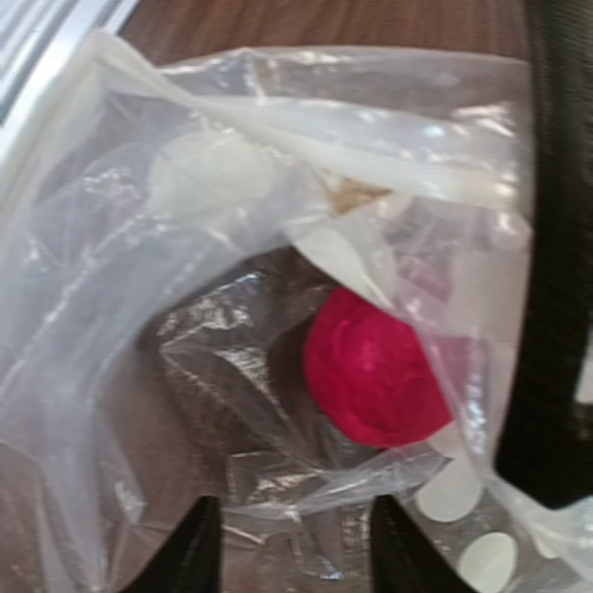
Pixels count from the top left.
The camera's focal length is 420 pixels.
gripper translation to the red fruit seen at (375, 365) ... 3.1 centimetres right, 0.1 centimetres up, 6.7 centimetres forward
